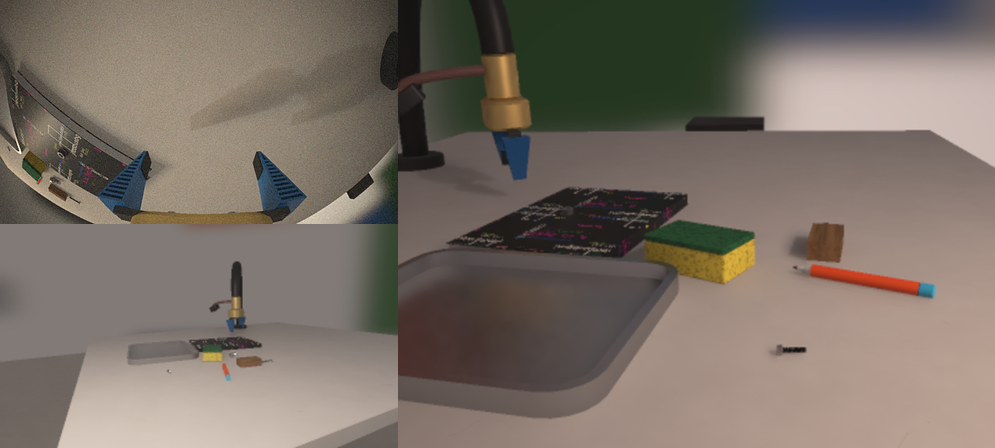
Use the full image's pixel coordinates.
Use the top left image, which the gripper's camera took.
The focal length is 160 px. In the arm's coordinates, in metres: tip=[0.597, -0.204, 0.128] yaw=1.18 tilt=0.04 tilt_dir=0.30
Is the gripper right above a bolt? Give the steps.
Bolt: at (55, 180)
Going straight down, the gripper lands at: (201, 136)
Gap right in the image ≈ -0.348 m
Gap up in the image ≈ -0.153 m
Image right, in the arm's axes = (cos(yaw), sin(yaw)) = (cos(1.18), sin(1.18)) = (0.381, 0.925)
Image up, in the arm's axes = (-sin(yaw), cos(yaw)) = (-0.925, 0.381)
Move = gap right × image right + gap up × image up = -0.348 × (0.381, 0.925) + (-0.153) × (-0.925, 0.381) = (0.009, -0.380) m
New position = tip + move = (0.597, -0.204) + (0.009, -0.380) = (0.606, -0.584) m
Distance to move = √(0.009² + (-0.380)²) = 0.380 m
Lined up (within 0.02 m)? 0.380 ≥ 0.02, so no
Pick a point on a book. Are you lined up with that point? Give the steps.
Book: at (65, 135)
Going straight down, the gripper lands at: (201, 136)
Gap right in the image ≈ -0.172 m
Gap up in the image ≈ 0.009 m
Image right, in the arm's axes = (cos(yaw), sin(yaw)) = (cos(1.18), sin(1.18)) = (0.381, 0.925)
Image up, in the arm's axes = (-sin(yaw), cos(yaw)) = (-0.925, 0.381)
Move = gap right × image right + gap up × image up = -0.172 × (0.381, 0.925) + 0.009 × (-0.925, 0.381) = (-0.074, -0.156) m
New position = tip + move = (0.597, -0.204) + (-0.074, -0.156) = (0.523, -0.360) m
Distance to move = √((-0.074)² + (-0.156)²) = 0.173 m
Lined up (within 0.02 m)? 0.173 ≥ 0.02, so no
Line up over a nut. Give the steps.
Nut: at (62, 154)
Going straight down, the gripper lands at: (201, 136)
Gap right in the image ≈ -0.198 m
Gap up in the image ≈ -0.022 m
Image right, in the arm's axes = (cos(yaw), sin(yaw)) = (cos(1.18), sin(1.18)) = (0.381, 0.925)
Image up, in the arm's axes = (-sin(yaw), cos(yaw)) = (-0.925, 0.381)
Move = gap right × image right + gap up × image up = -0.198 × (0.381, 0.925) + (-0.022) × (-0.925, 0.381) = (-0.055, -0.192) m
New position = tip + move = (0.597, -0.204) + (-0.055, -0.192) = (0.542, -0.396) m
Distance to move = √((-0.055)² + (-0.192)²) = 0.200 m
Already lined up (within 0.02 m)? 0.200 ≥ 0.02, so no
